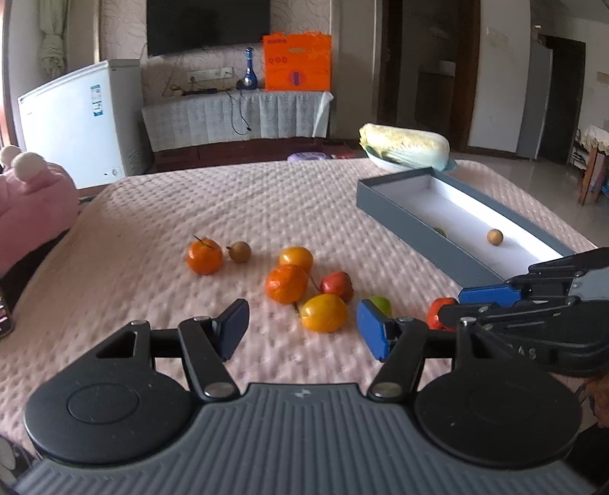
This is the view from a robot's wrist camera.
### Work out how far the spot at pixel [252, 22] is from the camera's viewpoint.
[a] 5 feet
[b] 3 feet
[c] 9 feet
[a]

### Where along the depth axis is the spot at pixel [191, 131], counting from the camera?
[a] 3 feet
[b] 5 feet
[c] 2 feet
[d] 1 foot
[b]

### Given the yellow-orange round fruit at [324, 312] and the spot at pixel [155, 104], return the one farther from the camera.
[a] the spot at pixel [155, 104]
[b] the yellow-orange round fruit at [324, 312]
[a]

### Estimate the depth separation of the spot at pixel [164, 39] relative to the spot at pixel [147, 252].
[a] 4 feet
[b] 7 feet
[a]

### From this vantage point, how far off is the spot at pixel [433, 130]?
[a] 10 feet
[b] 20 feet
[a]

